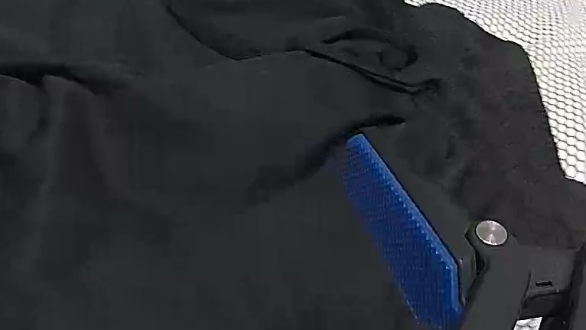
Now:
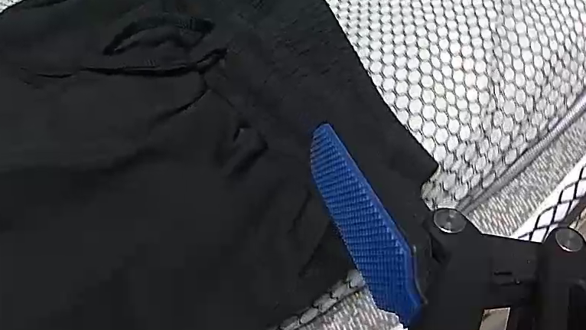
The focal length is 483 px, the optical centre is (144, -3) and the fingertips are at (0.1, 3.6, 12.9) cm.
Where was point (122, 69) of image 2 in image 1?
[336, 67]
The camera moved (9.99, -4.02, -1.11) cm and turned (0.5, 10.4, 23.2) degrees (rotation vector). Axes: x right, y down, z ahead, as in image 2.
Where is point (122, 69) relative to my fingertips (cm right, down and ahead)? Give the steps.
In image 1: (336, 67)
Lens distortion: too large to triangulate
Estimated depth ≈ 32.5 cm
Right of the camera = (x - centre x) * depth / focal length = (122 - 144) * 32.5 / 483 = -1.5 cm
Down from the camera = (y - centre y) * depth / focal length = (69 - (-3)) * 32.5 / 483 = 4.8 cm
From the fingertips = (right, down, depth) - fingertips = (-1.5, 4.8, 32.5) - (0.1, 3.6, 12.9) = (-1.6, 1.2, 19.6) cm
Would closing now pinch that exact spot? no
